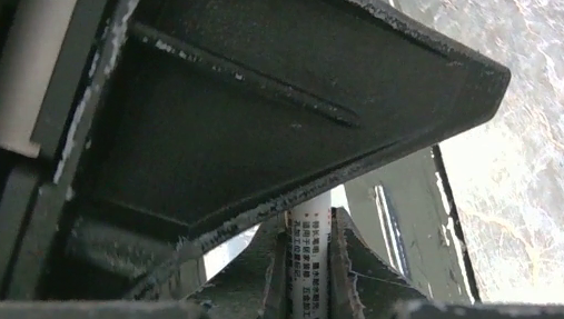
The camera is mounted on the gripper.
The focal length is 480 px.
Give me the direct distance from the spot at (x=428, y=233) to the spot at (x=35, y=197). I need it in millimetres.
307
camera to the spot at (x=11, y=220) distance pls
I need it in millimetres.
82
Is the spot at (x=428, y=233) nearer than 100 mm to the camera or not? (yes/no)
no
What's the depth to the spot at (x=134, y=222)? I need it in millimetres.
93
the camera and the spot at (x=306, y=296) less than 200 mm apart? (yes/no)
yes
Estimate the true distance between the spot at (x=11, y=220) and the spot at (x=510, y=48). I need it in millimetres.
274
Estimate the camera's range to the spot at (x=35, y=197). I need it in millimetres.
82
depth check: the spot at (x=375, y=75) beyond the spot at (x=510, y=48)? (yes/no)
no
